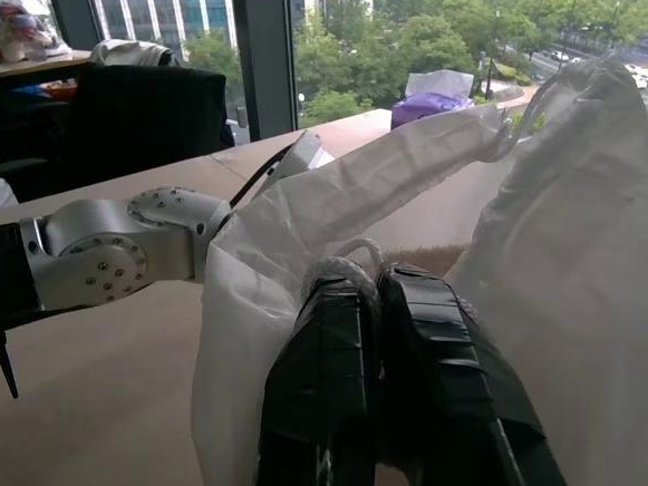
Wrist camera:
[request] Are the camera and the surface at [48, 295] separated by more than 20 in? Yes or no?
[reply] No.
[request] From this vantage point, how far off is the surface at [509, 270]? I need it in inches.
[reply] Roughly 4.6 in.
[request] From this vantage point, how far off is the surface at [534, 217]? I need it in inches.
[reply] Roughly 4.8 in.
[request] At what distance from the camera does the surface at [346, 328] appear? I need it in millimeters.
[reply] Roughly 67 mm.
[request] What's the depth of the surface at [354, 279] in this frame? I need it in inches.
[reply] Roughly 3.3 in.
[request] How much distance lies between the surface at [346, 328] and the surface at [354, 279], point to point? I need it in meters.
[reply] Roughly 0.018 m.
